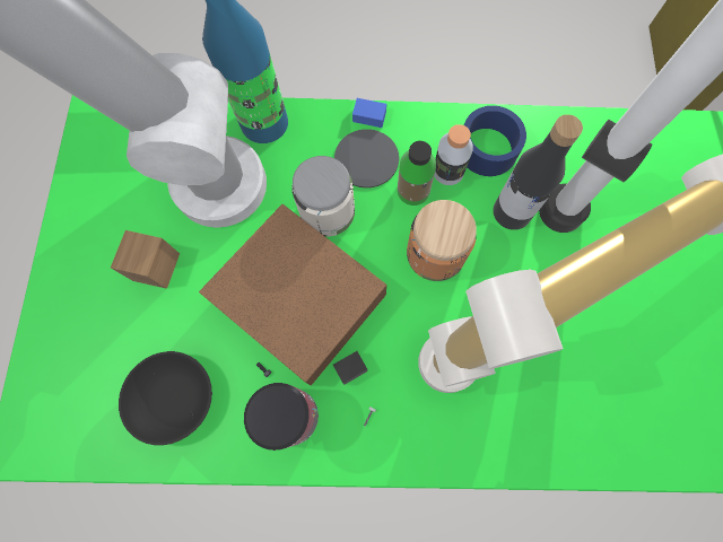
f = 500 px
<question>The block at (145, 259) — depth? (Unit: inches) Answer in JSON.</question>
<answer>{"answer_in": 26.6}</answer>
<question>Distance of the jar at (441, 239) from the lens? (Unit: inches) Answer in JSON.</question>
<answer>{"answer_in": 24.9}</answer>
<question>Determine the additional camera distance of pixel (516, 498) over the bowl at (165, 398). (Unit: inches) Answer in JSON.</question>
<answer>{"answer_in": 30.0}</answer>
<question>I want to know how far the bowl at (165, 398) is from the block at (145, 259). (Unit: inches) Answer in JSON.</question>
<answer>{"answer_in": 7.4}</answer>
<question>What's the range from the camera to pixel (719, 298)? (Unit: inches) Answer in JSON.</question>
<answer>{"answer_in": 27.9}</answer>
